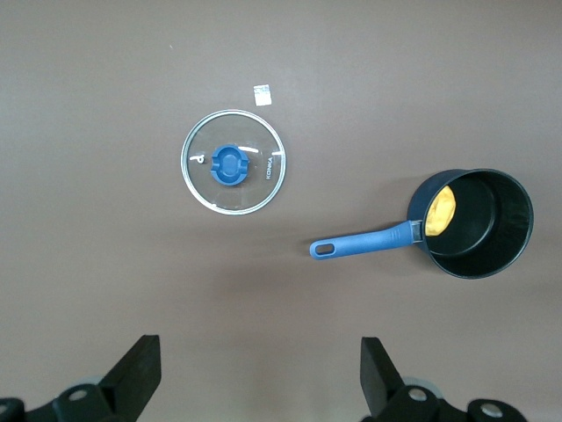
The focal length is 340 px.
How far does the camera sit from the potato at (442, 209)? -> Roughly 21.8 in
How far does the camera sit from the surface at (32, 96)? -> Roughly 21.2 in
How far does the camera sit from the surface at (202, 32)? -> Roughly 20.8 in
How far does the camera sit from the surface at (57, 13)? -> Roughly 20.4 in
How far does the camera sit from the surface at (202, 103)? -> Roughly 21.6 in
How far does the camera sit from the surface at (483, 283)? -> Roughly 24.1 in
